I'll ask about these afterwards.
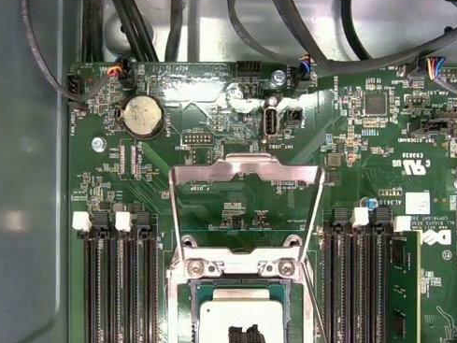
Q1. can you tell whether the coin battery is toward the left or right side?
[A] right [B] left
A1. B

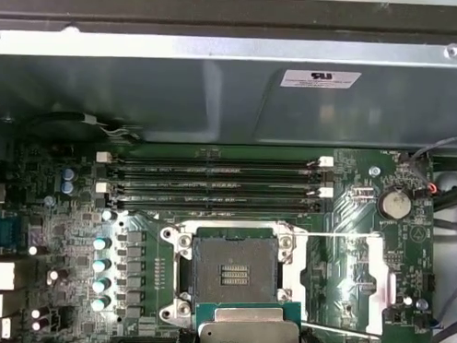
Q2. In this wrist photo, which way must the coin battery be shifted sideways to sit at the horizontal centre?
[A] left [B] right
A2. A

